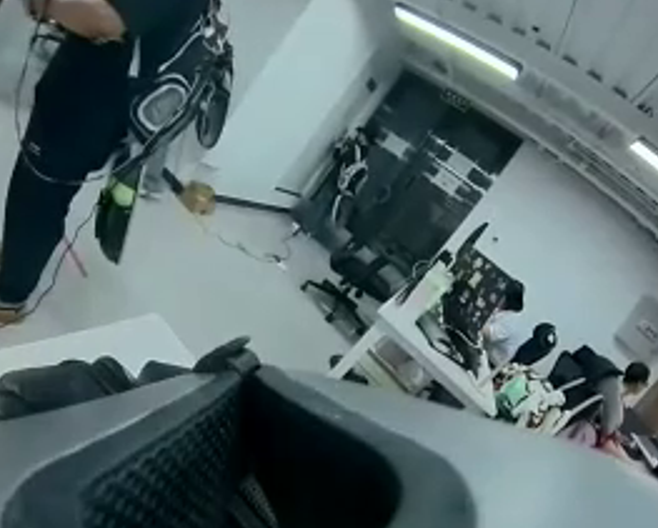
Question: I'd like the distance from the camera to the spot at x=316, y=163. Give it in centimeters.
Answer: 473.1cm

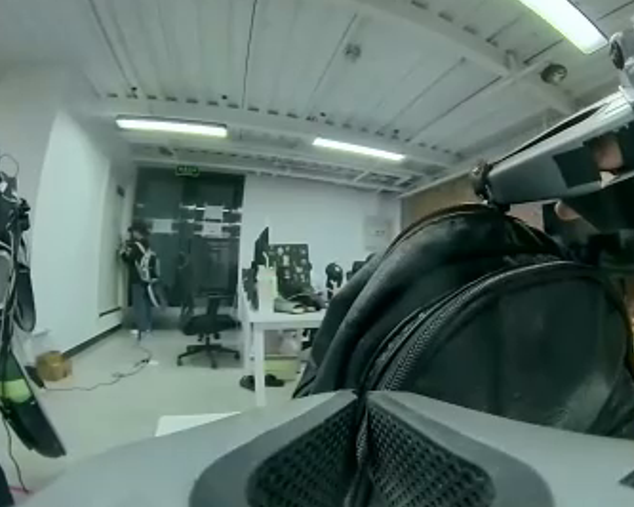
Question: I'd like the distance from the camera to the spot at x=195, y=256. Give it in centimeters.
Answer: 441.9cm

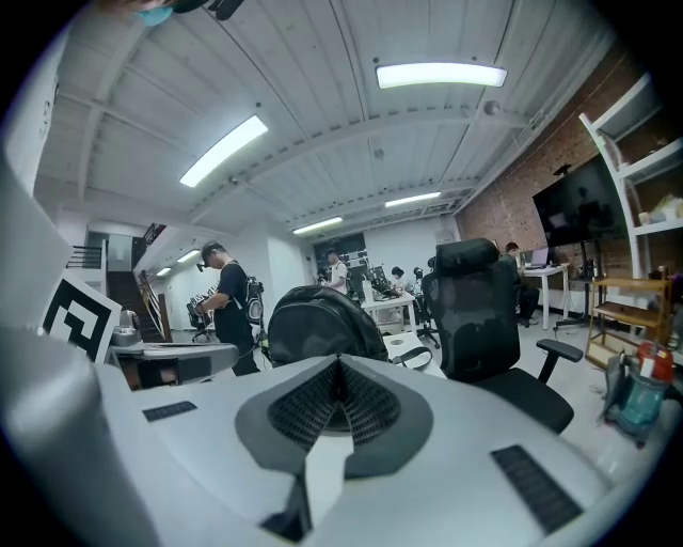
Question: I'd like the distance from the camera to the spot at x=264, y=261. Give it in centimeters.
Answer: 331.9cm

